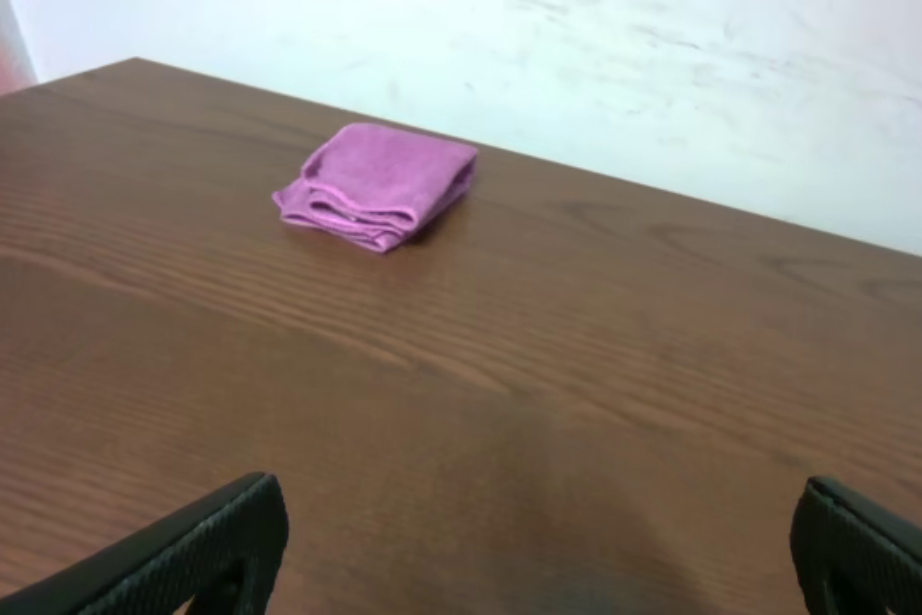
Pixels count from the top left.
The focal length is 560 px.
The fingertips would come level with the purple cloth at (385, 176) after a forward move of 37.1 centimeters.
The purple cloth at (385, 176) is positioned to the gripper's left.
